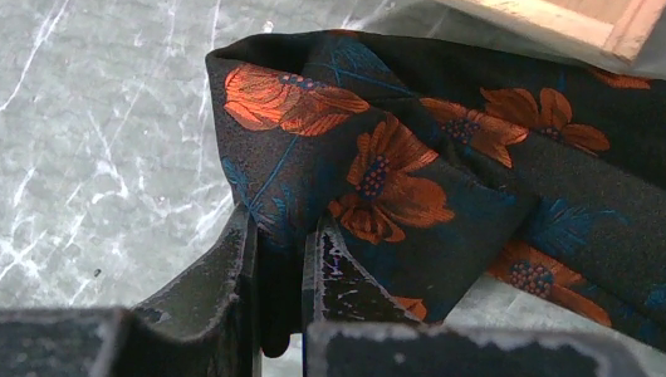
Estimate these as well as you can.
Depth reading at the spot at pixel (649,151)? The spot at pixel (649,151) sits 15.5 cm from the camera.
Depth reading at the spot at pixel (339,194)? The spot at pixel (339,194) sits 13.2 cm from the camera.
Depth reading at the spot at pixel (120,28)? The spot at pixel (120,28) sits 24.0 cm from the camera.
Depth reading at the spot at pixel (662,282)? The spot at pixel (662,282) sits 14.9 cm from the camera.
Depth reading at the spot at pixel (656,111)? The spot at pixel (656,111) sits 15.2 cm from the camera.
Depth reading at the spot at pixel (662,43)? The spot at pixel (662,43) sits 15.5 cm from the camera.
At what distance from the camera does the spot at pixel (11,167) appear? The photo places the spot at pixel (11,167) at a depth of 28.4 cm.
what's the real distance the spot at pixel (339,194) to the spot at pixel (662,282) In the real scene, the spot at pixel (339,194) and the spot at pixel (662,282) are separated by 9.2 cm, point to point.
